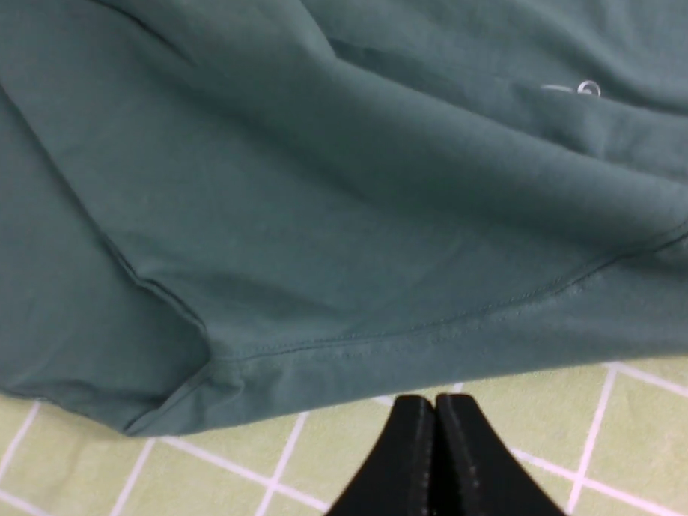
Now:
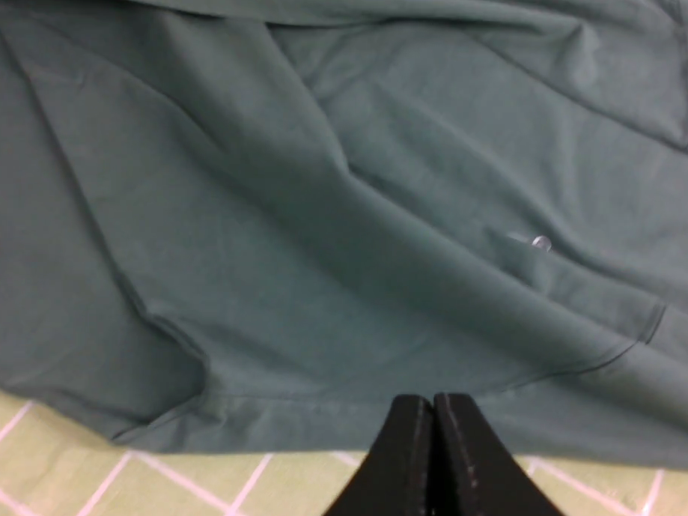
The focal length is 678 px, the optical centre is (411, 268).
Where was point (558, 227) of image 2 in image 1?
[608, 62]
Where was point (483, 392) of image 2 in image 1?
[539, 294]
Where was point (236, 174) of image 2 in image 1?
[200, 88]
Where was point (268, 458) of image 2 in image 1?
[303, 417]
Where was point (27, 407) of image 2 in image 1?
[36, 407]
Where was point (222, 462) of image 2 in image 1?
[254, 429]
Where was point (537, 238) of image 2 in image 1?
[582, 84]
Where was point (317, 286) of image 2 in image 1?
[319, 205]
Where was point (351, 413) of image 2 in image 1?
[386, 348]
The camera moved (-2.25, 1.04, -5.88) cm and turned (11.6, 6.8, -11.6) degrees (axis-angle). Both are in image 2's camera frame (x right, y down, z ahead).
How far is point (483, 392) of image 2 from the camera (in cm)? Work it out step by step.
Same point in image 1: (539, 294)
Lens distortion: small
Without the rotation = (539, 294) rotated by (-11.6, -6.8, 11.6) degrees = (438, 450)
Shift in y = 450 − 392 = 58 px
Pixels from centre = 450 − 268 = 182 px
Depth = (focal length × move down − pixels from centre × move ahead) / shift = (678 × 1.04 − 182 × (-5.88)) / 58 = (705.12 − (-1070.16)) / 58 = 1775.28 / 58 = 30.6 cm
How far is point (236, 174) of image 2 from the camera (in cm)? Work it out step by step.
Same point in image 1: (200, 88)
Lens distortion: small
Without the rotation = (200, 88) rotated by (-11.6, -6.8, 11.6) degrees = (146, 178)
Shift in x = 146 − 236 = -90 px
Pixels from centre = 146 − 411 = -265 px
Depth = (focal length × move right − pixels from centre × move ahead) / shift = (678 × (-2.25) − (-265) × (-5.88)) / (-90) = (-1525.5 − 1558.2) / (-90) = -3083.7 / (-90) = 34.3 cm
